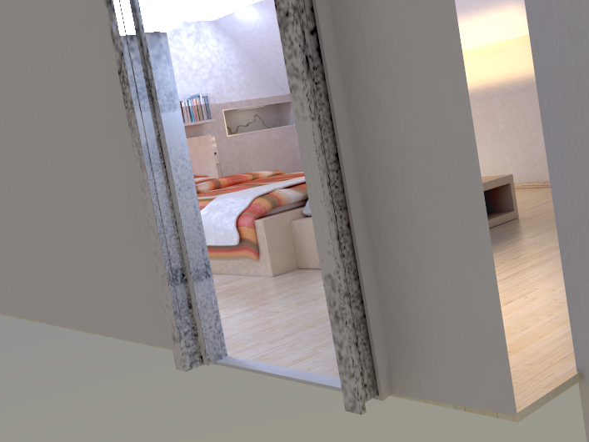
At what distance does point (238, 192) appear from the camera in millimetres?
5041

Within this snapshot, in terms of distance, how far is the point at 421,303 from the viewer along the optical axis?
214 cm

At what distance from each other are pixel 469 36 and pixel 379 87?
15.8ft

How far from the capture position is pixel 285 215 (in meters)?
4.61

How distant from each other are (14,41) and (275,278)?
1986mm

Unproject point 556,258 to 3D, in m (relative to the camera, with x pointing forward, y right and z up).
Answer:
(3.73, 1.31, -0.18)

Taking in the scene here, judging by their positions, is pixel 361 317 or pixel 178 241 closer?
pixel 361 317

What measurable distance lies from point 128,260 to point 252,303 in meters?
0.76

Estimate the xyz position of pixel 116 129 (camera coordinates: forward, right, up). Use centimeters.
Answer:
(327, -80, 41)

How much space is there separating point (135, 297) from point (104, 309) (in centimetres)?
37

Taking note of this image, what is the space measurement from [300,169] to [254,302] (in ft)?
16.2

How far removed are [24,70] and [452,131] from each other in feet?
9.00

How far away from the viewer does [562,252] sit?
2.17 m

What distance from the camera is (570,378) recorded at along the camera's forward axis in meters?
2.17

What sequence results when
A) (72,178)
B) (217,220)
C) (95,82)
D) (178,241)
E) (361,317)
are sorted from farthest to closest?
1. (217,220)
2. (72,178)
3. (95,82)
4. (178,241)
5. (361,317)

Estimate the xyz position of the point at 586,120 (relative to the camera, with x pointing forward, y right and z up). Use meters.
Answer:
(2.03, 0.79, 0.27)

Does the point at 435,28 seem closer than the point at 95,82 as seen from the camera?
Yes

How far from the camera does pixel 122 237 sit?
11.3 ft

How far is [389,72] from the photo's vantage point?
2.05 m

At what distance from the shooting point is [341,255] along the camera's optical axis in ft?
7.28

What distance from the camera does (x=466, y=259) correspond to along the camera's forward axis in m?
1.99

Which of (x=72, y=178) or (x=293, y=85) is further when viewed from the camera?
(x=72, y=178)

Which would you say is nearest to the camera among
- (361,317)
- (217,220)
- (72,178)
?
(361,317)
